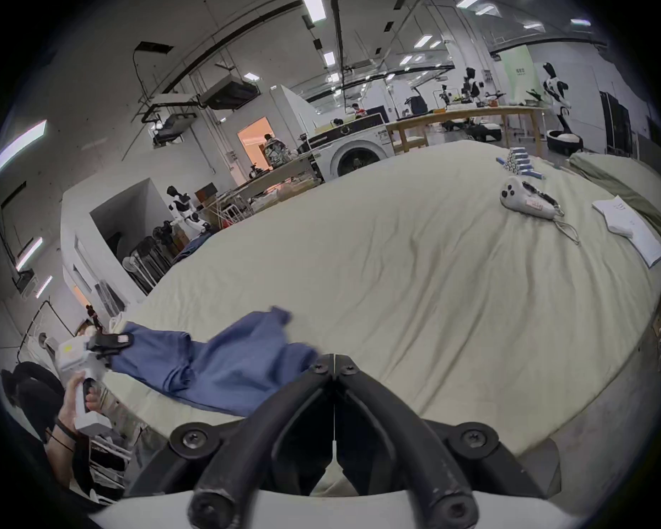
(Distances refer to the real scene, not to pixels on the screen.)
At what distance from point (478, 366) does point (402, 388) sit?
0.08m

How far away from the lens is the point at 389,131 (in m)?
1.27

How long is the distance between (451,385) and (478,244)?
22.5 cm

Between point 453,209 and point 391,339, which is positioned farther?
point 453,209

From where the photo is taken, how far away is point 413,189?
0.52 m

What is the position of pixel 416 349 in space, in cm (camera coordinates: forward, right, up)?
(20.3, 9.7, -9.6)

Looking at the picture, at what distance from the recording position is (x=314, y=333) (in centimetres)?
28.5

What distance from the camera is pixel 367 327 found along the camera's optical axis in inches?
10.11

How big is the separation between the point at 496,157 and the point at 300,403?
2.864ft

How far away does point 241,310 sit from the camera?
0.40 metres

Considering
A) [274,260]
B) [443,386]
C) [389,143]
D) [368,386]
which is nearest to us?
[368,386]

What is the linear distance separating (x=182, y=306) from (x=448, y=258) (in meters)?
0.74

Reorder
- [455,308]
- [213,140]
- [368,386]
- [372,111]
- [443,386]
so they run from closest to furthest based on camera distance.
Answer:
1. [368,386]
2. [443,386]
3. [455,308]
4. [213,140]
5. [372,111]

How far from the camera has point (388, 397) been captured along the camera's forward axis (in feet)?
0.25

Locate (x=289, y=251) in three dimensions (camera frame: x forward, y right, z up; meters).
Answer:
(0.529, -0.110, 0.036)

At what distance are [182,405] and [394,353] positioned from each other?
1.270 ft

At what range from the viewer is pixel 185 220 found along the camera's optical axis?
3.33 meters

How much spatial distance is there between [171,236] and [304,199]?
178.83 inches

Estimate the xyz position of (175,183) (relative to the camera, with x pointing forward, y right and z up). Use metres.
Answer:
(4.129, -4.201, 2.189)

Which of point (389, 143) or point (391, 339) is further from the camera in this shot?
point (389, 143)

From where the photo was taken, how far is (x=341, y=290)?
0.33 meters

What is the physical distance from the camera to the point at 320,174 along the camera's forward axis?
5.042 ft

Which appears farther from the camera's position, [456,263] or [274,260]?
[274,260]
